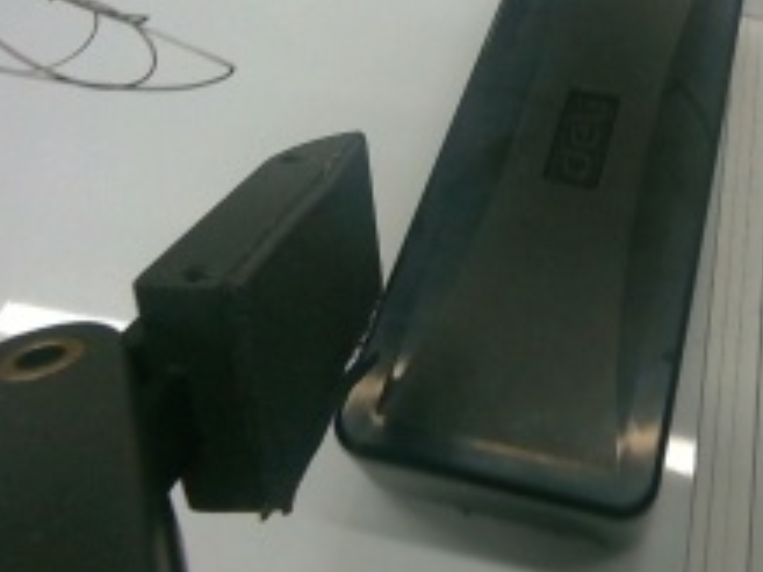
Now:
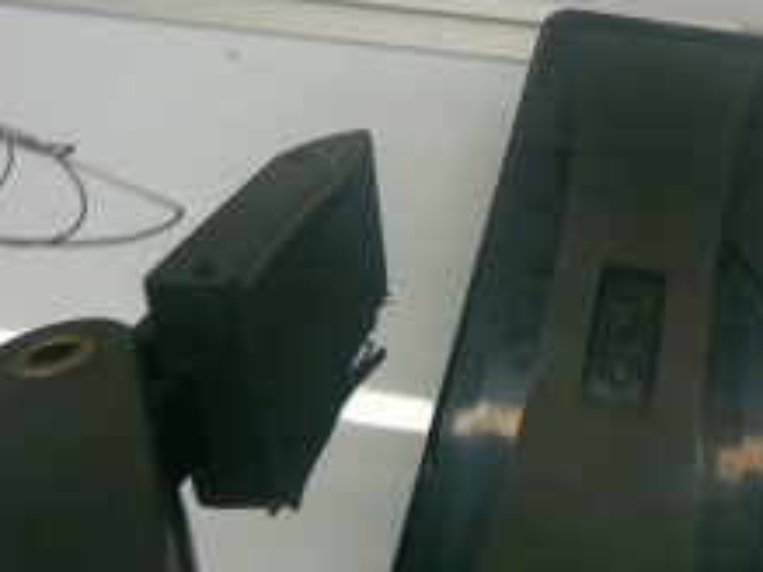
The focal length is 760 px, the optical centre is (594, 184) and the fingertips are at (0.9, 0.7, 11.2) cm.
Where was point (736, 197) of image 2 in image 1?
[683, 47]
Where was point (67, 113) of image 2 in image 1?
out of view
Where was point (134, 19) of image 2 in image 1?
out of view
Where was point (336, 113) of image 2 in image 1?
out of view
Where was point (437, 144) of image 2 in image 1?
[441, 29]
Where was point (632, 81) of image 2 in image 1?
out of view
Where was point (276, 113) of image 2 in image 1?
out of view
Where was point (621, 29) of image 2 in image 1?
out of view
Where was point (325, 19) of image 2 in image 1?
out of view
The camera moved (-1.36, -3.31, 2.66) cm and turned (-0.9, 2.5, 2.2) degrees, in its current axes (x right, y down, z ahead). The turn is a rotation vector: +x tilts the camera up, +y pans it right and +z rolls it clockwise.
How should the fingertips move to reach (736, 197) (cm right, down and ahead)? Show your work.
Match in image 1: (683, 47)
Lens distortion: small
With the camera's turn undone = (683, 47) rotated by (0.9, -2.5, -2.2) degrees = (644, 33)
Parallax in y = 33 - 197 = -164 px
Pixels from centre = 33 - 184 = -151 px
Depth = (focal length * move down - pixels from centre * move ahead) / parallax = (760 * (-3.31) - (-151) * 2.66) / (-164) = (-2515.6 - (-401.66)) / (-164) = -2113.94 / (-164) = 12.9 cm
Right of the camera = (x - centre x) * depth / focal length = (736 - 594) * 12.9 / 760 = 2.4 cm
Down from the camera = (y - centre y) * depth / focal length = (197 - 184) * 12.9 / 760 = 0.2 cm
Offset = (right, down, depth) - fingertips = (2.4, 0.2, 12.9) - (0.9, 0.7, 11.2) = (1.5, -0.5, 1.7) cm
Between the fingers? no
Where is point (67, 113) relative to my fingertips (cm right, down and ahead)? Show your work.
Match in image 1: out of view, so can't triangulate
Depth: about 16.3 cm
Right of the camera = (x - centre x) * depth / focal length = (67 - 594) * 16.3 / 760 = -11.3 cm
Down from the camera = (y - centre y) * depth / focal length = (113 - 184) * 16.3 / 760 = -1.5 cm
Offset = (right, down, depth) - fingertips = (-11.3, -1.5, 16.3) - (0.9, 0.7, 11.2) = (-12.2, -2.2, 5.1) cm
Between the fingers? no
